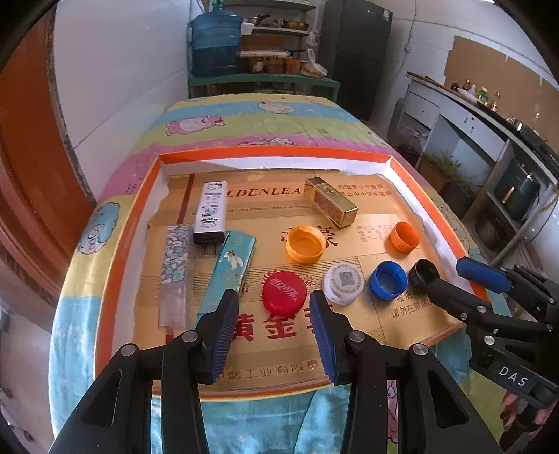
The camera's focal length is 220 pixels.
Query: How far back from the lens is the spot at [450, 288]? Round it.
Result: 11 centimetres, roughly.
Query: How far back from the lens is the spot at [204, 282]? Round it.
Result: 15 centimetres, roughly.
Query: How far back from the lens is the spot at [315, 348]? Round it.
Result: 13 centimetres, roughly.
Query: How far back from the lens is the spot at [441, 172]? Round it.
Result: 100 centimetres, roughly.
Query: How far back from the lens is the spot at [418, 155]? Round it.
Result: 121 centimetres, roughly.
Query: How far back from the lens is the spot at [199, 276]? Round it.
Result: 15 centimetres, roughly.
